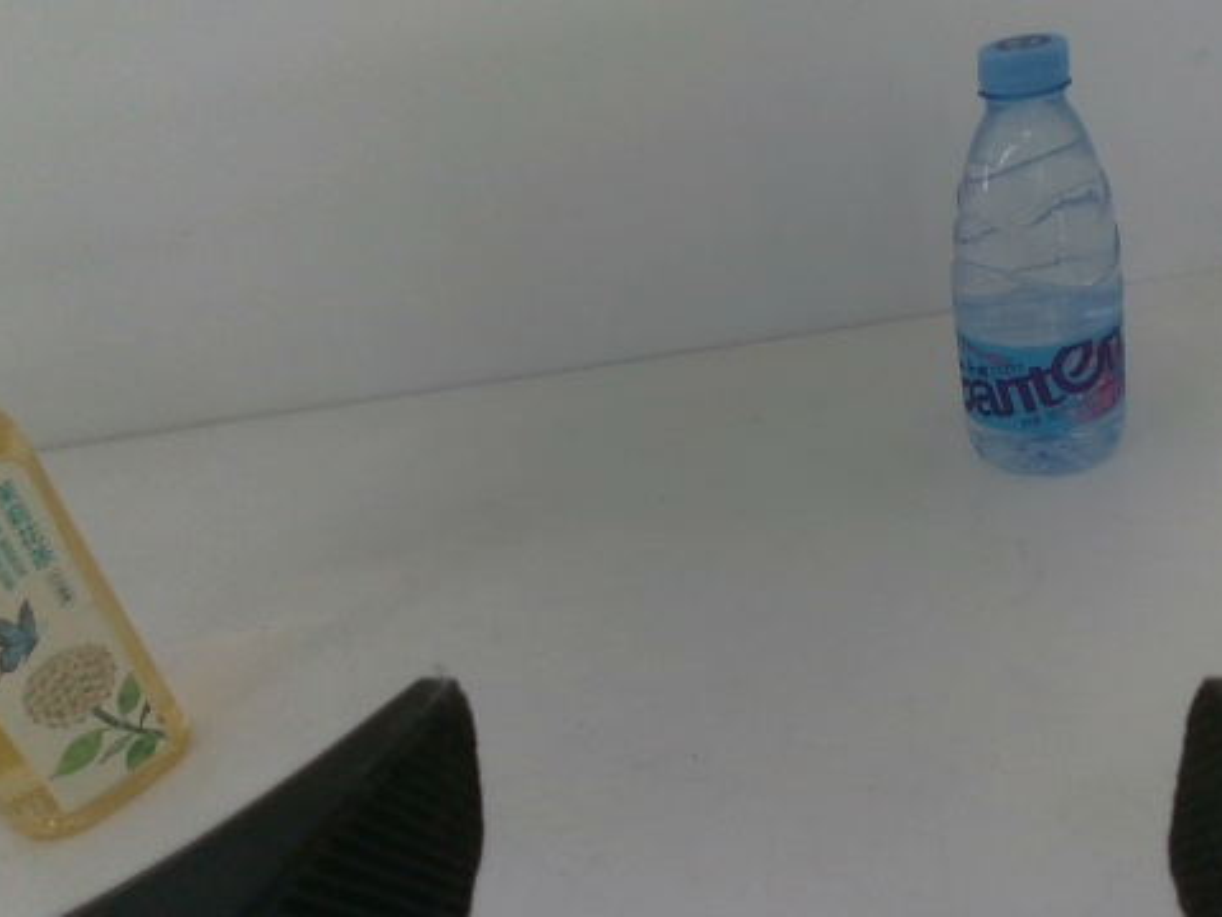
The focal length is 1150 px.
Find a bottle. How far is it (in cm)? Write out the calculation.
Position in the image: (1034, 230)
Edge pixels: (957, 256), (1119, 251)
Span in pixels = √((1119 - 957)² + (256 - 251)²) = 162 px
Physical span ≈ 6.1 cm
Distance = focal length × physical span / span in pixels = 1150 × 6.1 / 162 = 43.3 cm
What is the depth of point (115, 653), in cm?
38.0
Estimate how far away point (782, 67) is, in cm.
56.0
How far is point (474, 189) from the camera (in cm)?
59.1
